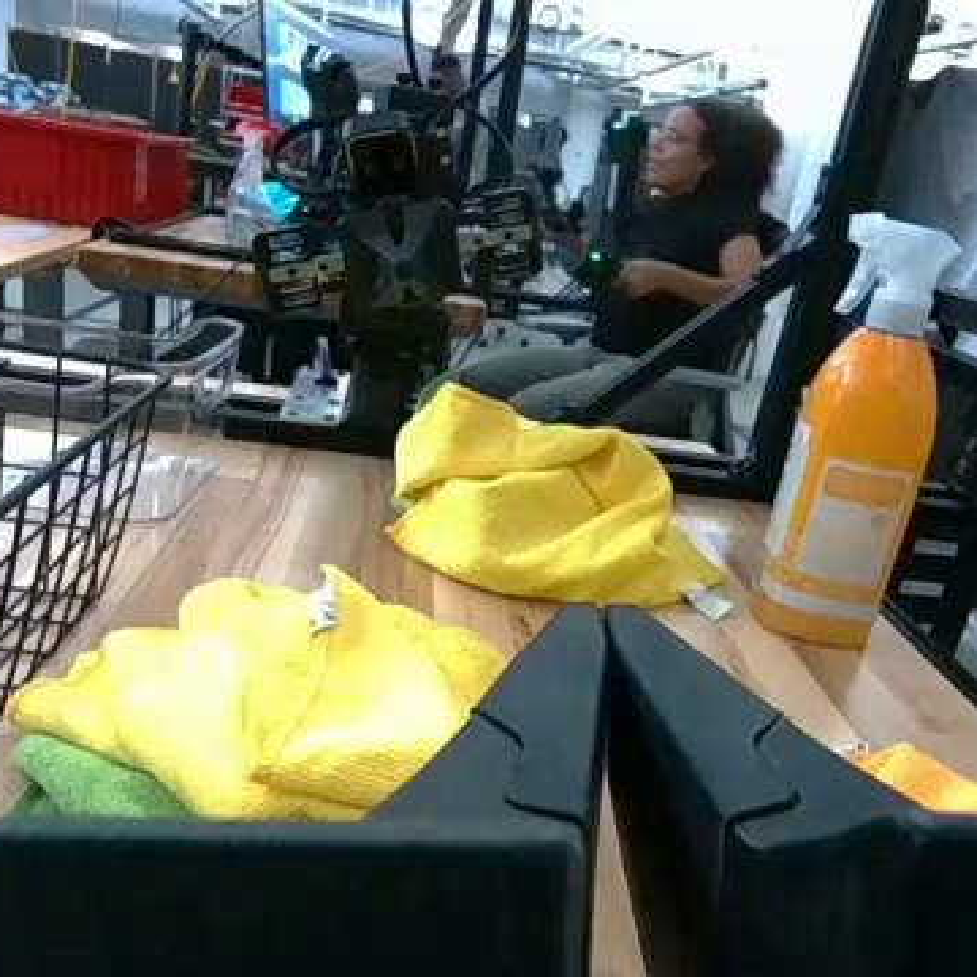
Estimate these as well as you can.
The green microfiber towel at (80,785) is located 25.6 centimeters from the end effector's fingertips.
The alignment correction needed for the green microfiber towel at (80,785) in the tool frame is 16.1 centimeters to the left and 13.6 centimeters down.
